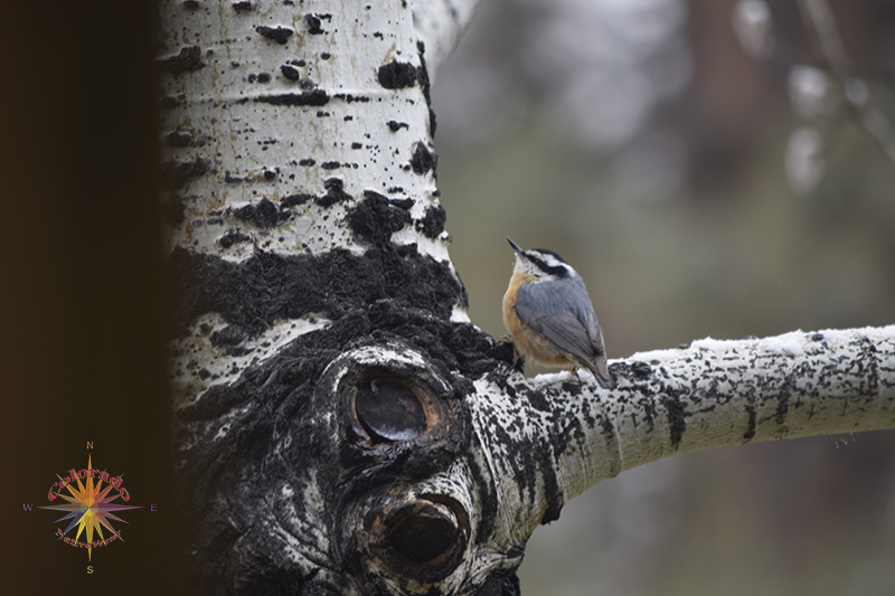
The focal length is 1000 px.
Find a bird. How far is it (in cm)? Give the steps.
Position in the image: (553, 314)
Endpoints: (507, 238), (604, 388)
Apparent span = sqrt((604 - 507)**2 + (388 - 238)**2) = 179 px
Real span ~ 10.3 cm
Depth = focal length * real span / apparent span = 1000 * 10.3 / 179 = 57.5 cm
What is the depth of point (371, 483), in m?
0.351
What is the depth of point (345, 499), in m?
0.350
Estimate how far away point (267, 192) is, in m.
0.372
